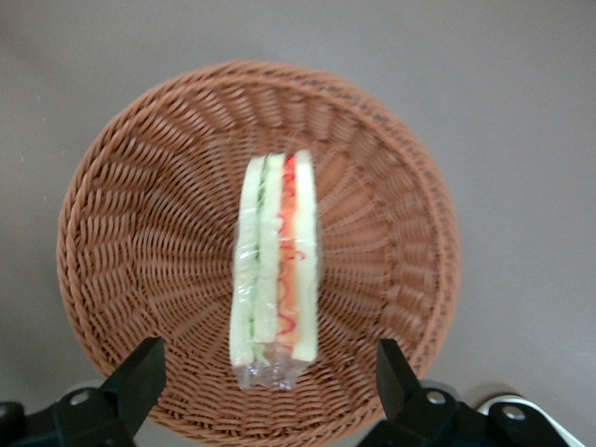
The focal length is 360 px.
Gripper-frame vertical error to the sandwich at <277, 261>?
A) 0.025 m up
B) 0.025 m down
A
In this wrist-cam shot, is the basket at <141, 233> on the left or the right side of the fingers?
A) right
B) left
B
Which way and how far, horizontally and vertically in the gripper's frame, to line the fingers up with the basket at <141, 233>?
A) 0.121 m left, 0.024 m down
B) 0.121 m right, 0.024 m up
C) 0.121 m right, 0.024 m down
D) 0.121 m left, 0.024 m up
D
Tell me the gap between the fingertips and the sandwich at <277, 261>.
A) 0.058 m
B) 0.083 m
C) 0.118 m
A
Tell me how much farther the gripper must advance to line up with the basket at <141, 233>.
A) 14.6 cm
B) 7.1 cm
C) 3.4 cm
A
